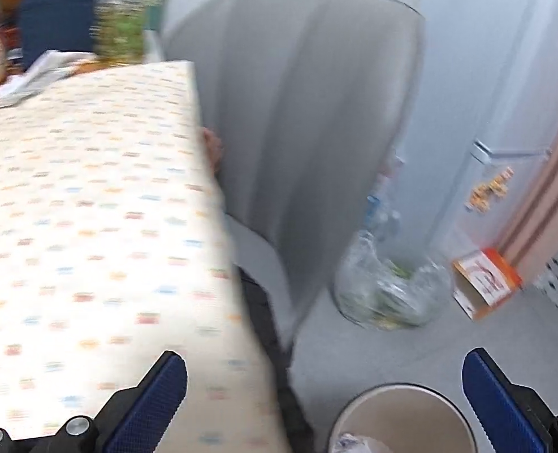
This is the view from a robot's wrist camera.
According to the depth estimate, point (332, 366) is 0.92 metres from the camera.
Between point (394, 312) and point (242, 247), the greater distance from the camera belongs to point (394, 312).
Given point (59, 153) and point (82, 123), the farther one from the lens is point (82, 123).
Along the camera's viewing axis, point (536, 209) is 1.03 metres out.
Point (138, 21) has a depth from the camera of 0.45 metres.
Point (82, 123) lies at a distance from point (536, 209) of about 1.36 metres.
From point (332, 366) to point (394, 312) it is 0.24 metres.
